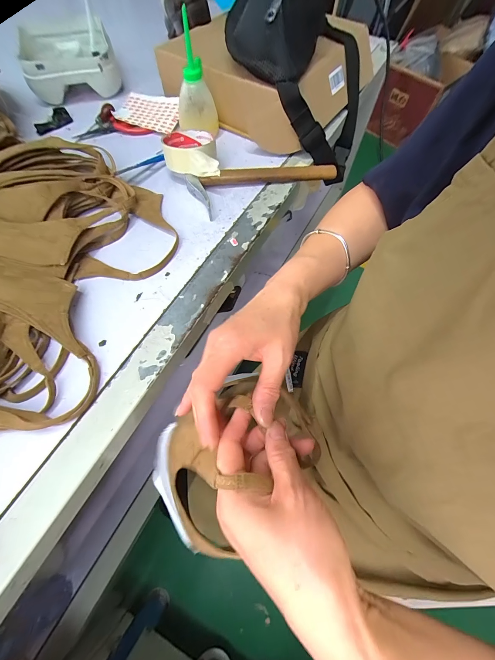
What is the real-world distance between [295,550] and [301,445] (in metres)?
0.077

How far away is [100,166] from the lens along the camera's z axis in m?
0.425

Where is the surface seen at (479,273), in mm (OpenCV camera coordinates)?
(132, -32, 157)

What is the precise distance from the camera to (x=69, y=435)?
270mm

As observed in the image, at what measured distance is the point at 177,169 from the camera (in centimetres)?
41.2

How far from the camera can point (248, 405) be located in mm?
217

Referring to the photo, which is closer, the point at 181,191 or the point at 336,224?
the point at 336,224

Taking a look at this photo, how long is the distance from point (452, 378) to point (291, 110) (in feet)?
1.483

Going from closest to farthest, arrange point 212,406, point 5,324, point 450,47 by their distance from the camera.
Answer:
1. point 212,406
2. point 5,324
3. point 450,47

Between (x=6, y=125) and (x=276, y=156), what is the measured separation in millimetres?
418

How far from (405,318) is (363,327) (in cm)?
4.1

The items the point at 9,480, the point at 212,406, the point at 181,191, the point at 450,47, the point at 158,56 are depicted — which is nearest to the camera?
the point at 212,406

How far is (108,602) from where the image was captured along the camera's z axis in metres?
0.732

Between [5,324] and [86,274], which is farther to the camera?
[86,274]

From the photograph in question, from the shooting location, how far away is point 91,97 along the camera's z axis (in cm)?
54.4

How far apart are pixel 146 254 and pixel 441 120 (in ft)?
1.078

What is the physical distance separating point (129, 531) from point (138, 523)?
0.021 m

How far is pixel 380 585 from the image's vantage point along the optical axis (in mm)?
322

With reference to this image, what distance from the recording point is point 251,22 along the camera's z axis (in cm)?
39.3

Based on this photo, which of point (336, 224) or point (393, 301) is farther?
point (336, 224)

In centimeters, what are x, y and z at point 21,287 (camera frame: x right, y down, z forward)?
(-24.4, -4.6, 29.9)

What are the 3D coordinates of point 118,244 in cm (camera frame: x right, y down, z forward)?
(-17.6, -11.6, 37.8)

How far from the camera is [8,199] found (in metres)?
0.350
